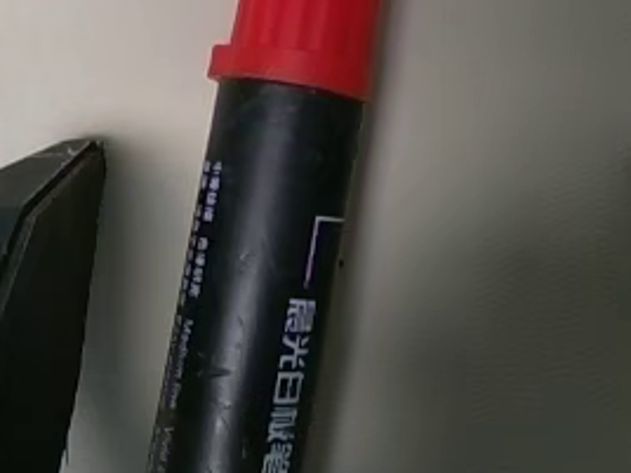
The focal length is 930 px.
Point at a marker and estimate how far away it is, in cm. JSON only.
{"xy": [293, 74], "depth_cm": 11.1}
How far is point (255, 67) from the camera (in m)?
0.112
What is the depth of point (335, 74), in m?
0.113
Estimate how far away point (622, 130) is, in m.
0.126
